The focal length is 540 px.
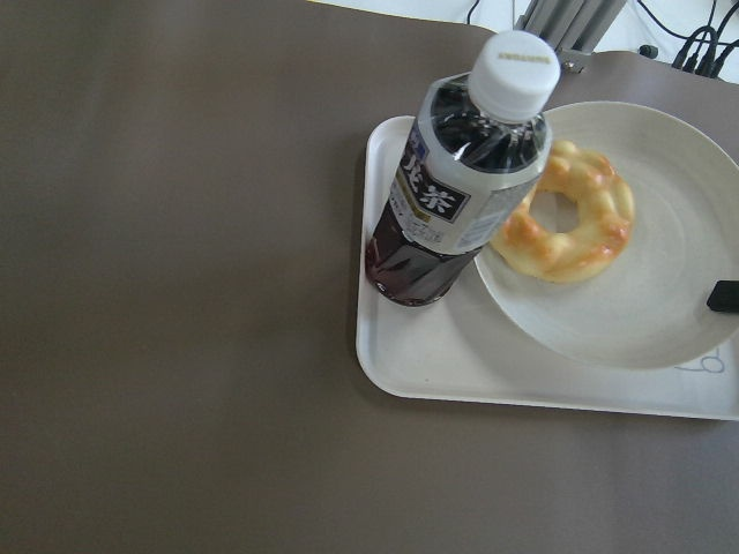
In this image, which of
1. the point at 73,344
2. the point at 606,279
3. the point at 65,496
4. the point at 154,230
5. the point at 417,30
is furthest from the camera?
the point at 417,30

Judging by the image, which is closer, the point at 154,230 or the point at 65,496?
the point at 65,496

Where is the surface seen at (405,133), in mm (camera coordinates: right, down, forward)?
(29, -118, 431)

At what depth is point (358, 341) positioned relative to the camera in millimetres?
358

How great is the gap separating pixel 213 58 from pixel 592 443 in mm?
410

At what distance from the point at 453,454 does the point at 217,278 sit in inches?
7.81

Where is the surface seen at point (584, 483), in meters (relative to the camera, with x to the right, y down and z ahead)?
(0.143, 0.136, 0.358)

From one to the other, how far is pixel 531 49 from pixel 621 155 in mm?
266

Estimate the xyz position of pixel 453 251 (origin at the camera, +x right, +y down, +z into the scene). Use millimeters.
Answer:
(44, -15, 285)

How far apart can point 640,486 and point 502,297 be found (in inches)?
6.16

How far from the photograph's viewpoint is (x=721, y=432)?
384 mm

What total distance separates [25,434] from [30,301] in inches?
3.33

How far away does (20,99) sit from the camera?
1.307ft

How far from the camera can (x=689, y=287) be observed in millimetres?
402

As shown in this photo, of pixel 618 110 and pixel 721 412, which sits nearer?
pixel 721 412

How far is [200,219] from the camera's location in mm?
385

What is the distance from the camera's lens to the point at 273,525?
324mm

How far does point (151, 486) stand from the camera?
1.057 ft

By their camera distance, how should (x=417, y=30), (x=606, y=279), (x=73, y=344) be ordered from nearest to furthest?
1. (x=73, y=344)
2. (x=606, y=279)
3. (x=417, y=30)

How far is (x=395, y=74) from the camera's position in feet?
1.491

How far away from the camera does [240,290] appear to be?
0.372m

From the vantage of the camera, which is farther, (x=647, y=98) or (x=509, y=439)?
(x=647, y=98)

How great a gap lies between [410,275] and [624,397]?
0.604ft
